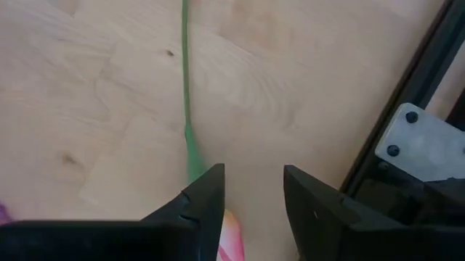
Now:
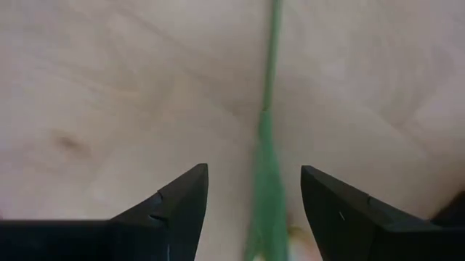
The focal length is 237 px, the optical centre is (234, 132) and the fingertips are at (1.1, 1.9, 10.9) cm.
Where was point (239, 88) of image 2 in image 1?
[171, 112]
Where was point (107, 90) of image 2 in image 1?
[93, 122]
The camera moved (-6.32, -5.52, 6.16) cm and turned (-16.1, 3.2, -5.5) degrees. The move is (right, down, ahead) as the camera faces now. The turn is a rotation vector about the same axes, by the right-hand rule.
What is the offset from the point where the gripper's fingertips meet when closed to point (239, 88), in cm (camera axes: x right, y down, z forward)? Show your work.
Same point in image 1: (171, 112)
Lens distortion: small
Without the rotation = (171, 112) rotated by (16.1, -3.2, 5.5) degrees = (157, 33)
Parallax in x = 157 - 239 = -82 px
Pixels from centre = 157 - 234 = -77 px
Depth = (focal length · move right - pixels from centre · move ahead) / parallax = (237 · (-6.32) - (-77) · 6.16) / (-82) = (-1497.84 - (-474.32)) / (-82) = -1023.52 / (-82) = 12.5 cm
Right of the camera = (x - centre x) · depth / focal length = (239 - 234) · 12.5 / 237 = 0.3 cm
Down from the camera = (y - centre y) · depth / focal length = (88 - 132) · 12.5 / 237 = -2.3 cm
Offset = (right, down, depth) - fingertips = (0.3, -2.3, 12.5) - (1.1, 1.9, 10.9) = (-0.8, -4.2, 1.6) cm
Is that point where the fingertips would close? no
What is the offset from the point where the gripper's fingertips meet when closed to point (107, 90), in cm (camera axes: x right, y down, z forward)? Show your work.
Same point in image 1: (93, 122)
Lens distortion: small
Without the rotation = (93, 122) rotated by (16.1, -3.2, 5.5) degrees = (70, 35)
Parallax in y = 35 - 90 = -55 px
Pixels from centre = 35 - 132 = -97 px
Depth = (focal length · move down - pixels from centre · move ahead) / parallax = (237 · (-5.52) - (-97) · 6.16) / (-55) = (-1308.24 - (-597.52)) / (-55) = -710.72 / (-55) = 12.9 cm
Right of the camera = (x - centre x) · depth / focal length = (107 - 234) · 12.9 / 237 = -6.9 cm
Down from the camera = (y - centre y) · depth / focal length = (90 - 132) · 12.9 / 237 = -2.3 cm
Offset = (right, down, depth) - fingertips = (-6.9, -2.3, 12.9) - (1.1, 1.9, 10.9) = (-8.0, -4.2, 2.0) cm
Is that point where the fingertips would close? no
